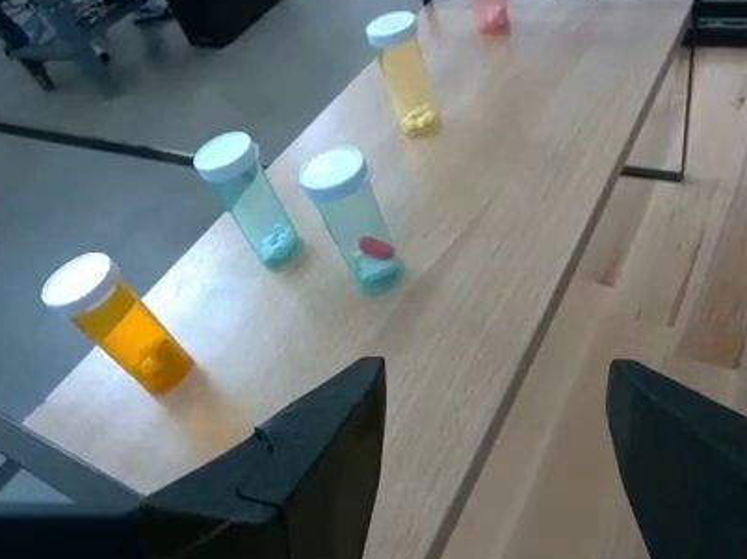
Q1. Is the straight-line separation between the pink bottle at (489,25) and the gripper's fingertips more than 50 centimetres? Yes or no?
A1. no

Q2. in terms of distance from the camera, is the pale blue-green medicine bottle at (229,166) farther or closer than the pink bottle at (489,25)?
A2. closer

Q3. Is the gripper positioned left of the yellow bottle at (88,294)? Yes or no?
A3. no

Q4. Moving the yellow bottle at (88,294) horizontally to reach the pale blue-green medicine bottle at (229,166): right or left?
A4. right

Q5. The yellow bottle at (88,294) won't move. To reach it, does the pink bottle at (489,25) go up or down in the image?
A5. down

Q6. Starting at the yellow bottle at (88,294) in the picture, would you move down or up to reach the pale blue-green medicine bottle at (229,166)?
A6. up

